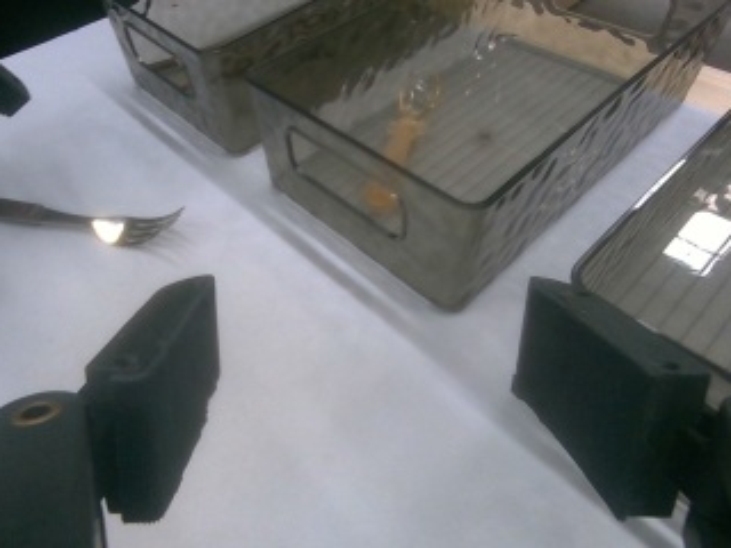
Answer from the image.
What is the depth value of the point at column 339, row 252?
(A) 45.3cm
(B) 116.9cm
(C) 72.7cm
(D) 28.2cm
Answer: (D) 28.2cm
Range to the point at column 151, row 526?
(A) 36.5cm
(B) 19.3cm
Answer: (B) 19.3cm
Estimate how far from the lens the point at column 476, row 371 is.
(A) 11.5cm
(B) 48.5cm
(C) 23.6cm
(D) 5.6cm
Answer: (C) 23.6cm
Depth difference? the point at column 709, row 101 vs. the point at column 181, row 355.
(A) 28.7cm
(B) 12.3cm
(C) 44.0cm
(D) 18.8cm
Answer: (A) 28.7cm
